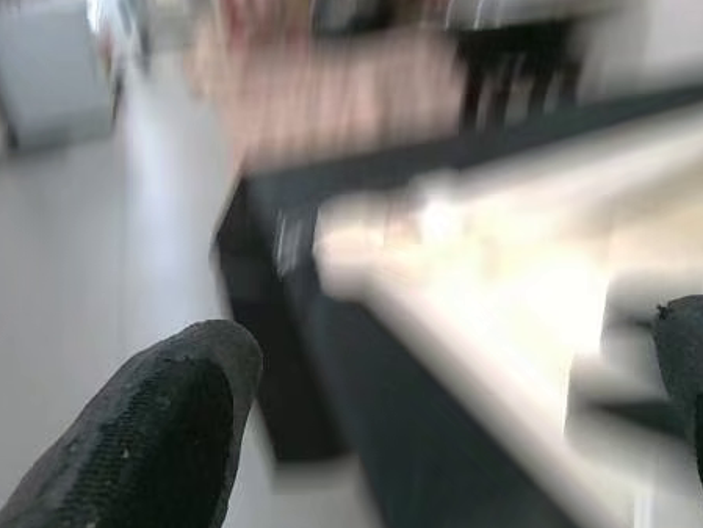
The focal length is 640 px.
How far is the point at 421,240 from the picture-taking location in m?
0.417

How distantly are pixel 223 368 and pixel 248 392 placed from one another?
1.1cm

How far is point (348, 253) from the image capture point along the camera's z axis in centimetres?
42.2

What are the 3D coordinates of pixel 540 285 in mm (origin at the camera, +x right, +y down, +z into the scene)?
(120, 14, 388)

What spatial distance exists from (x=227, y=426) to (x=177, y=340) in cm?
1.4

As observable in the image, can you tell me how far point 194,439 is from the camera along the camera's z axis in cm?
7.8

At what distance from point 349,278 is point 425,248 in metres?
0.055

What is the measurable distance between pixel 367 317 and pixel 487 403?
116 mm

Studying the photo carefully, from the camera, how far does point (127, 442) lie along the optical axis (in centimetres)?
6.9

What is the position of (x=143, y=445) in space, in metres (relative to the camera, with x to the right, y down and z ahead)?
(-0.022, 0.019, 0.070)

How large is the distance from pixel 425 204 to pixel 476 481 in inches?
8.32

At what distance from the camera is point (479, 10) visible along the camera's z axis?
3.282ft

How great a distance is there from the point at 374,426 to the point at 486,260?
132mm

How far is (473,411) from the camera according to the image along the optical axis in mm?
315

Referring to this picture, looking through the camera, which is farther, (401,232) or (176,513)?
(401,232)

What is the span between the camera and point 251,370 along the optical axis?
3.91 inches

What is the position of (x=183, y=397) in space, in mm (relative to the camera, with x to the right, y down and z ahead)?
(-20, 16, 77)

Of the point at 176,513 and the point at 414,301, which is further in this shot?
the point at 414,301

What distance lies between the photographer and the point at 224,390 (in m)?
0.086

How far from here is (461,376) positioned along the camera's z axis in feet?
1.088
